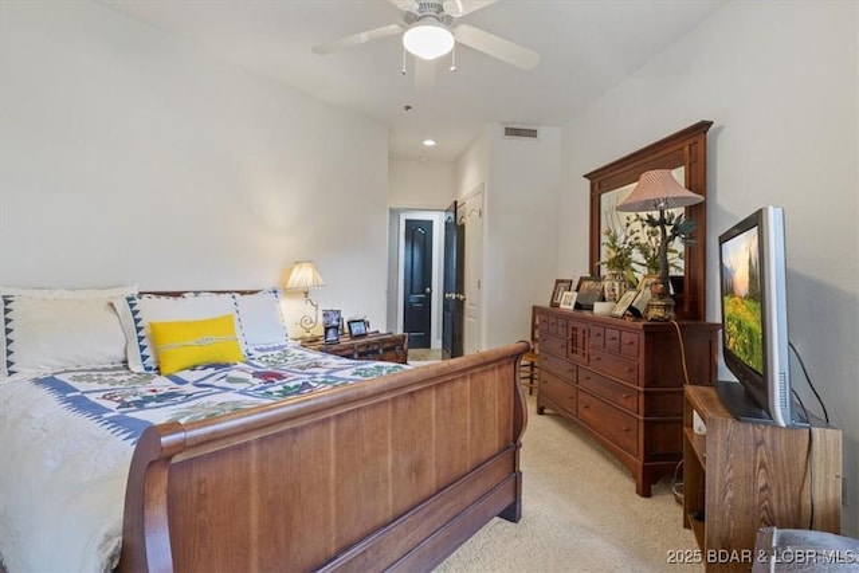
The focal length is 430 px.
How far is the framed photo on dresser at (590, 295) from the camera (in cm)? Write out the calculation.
Endpoints: (589, 276), (589, 310)
Real size ≈ 26.3 cm
Size in the image = 310 − 276 = 34 px
Depth = focal length × real size ÷ size in the image = 430 × 26.3 ÷ 34 = 332.6 cm
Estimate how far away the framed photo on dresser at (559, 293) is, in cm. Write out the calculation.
Endpoints: (564, 278), (557, 307)
Real size ≈ 28.2 cm
Size in the image = √((564 − 557)² + (307 − 278)²) = 30 px
Depth = focal length × real size ÷ size in the image = 430 × 28.2 ÷ 30 = 404.2 cm
